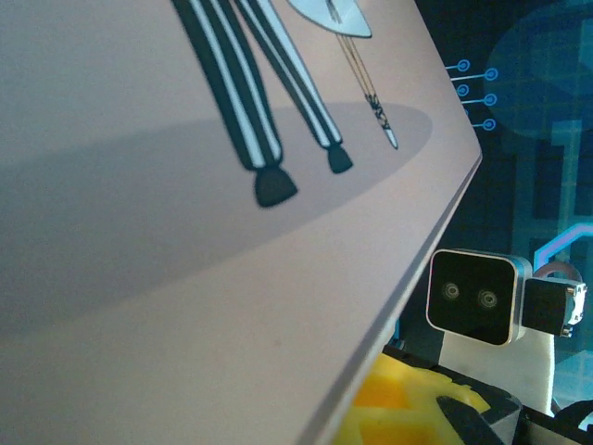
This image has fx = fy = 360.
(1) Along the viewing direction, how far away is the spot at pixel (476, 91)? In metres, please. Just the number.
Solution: 0.553
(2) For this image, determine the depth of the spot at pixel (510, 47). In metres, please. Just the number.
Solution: 0.523
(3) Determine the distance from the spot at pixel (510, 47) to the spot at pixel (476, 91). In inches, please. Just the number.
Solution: 2.8
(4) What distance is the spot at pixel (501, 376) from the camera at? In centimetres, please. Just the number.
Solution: 16.3
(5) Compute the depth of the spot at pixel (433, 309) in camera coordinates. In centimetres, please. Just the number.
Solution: 18.6
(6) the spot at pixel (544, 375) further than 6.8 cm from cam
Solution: yep
